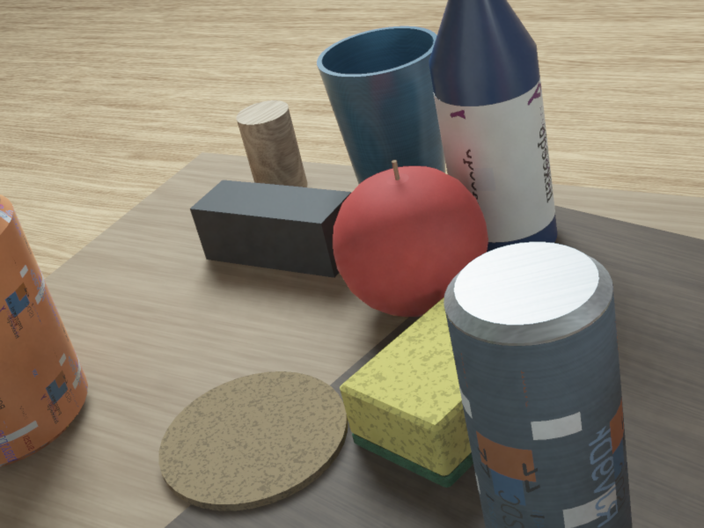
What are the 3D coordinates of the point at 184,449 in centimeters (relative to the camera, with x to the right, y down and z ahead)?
(-8.0, 8.8, 49.6)

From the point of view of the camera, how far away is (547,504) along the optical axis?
34.4cm

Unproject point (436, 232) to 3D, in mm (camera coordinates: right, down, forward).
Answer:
(41, -15, 510)

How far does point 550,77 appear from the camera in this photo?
237.4cm

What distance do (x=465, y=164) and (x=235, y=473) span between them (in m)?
0.20

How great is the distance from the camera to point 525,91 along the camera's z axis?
531mm

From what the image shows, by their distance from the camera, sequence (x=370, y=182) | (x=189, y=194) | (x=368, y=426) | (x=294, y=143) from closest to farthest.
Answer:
(x=368, y=426)
(x=370, y=182)
(x=294, y=143)
(x=189, y=194)

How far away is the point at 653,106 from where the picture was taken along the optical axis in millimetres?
2153

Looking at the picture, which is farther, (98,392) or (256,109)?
(256,109)

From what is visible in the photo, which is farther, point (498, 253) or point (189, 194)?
point (189, 194)

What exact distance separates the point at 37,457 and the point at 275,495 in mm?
138

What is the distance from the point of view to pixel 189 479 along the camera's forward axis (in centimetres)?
47.7

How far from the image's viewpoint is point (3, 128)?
2.80m

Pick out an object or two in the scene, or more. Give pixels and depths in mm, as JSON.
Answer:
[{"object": "block", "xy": [269, 226], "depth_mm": 607}, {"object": "cylinder", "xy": [271, 144], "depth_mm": 676}]

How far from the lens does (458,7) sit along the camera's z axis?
52.0 centimetres

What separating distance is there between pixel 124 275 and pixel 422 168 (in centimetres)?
22.2

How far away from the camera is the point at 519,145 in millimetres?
543

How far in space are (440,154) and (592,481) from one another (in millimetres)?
318
